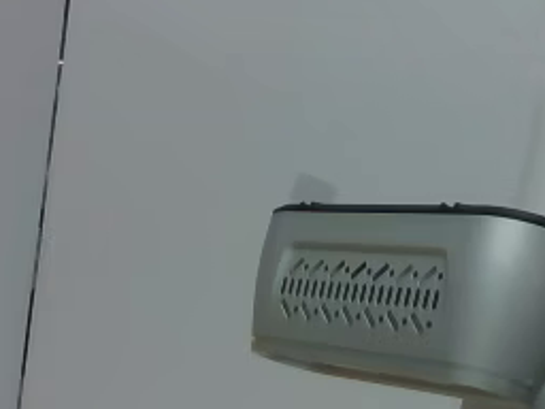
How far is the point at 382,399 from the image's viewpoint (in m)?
0.900

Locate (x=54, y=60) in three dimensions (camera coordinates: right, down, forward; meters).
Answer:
(-0.158, -0.104, 0.944)

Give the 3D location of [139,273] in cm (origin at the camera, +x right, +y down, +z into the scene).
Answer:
(-9.6, 5.0, 93.5)

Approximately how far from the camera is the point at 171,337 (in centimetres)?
93.0

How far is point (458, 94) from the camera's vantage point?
89.2 centimetres

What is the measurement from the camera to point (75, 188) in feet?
3.101

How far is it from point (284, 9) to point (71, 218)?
21.4 cm

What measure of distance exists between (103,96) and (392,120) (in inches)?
8.23

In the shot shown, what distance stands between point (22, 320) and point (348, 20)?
31.8cm

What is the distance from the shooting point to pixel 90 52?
3.095 ft

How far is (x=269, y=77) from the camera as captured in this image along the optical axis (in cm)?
91.8

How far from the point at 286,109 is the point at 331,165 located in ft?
0.164

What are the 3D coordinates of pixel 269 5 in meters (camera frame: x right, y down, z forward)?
(-0.003, -0.138, 0.918)

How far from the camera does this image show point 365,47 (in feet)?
2.970

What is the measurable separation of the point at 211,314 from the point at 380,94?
194 mm

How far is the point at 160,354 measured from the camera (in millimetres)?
931

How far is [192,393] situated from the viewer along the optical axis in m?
0.926
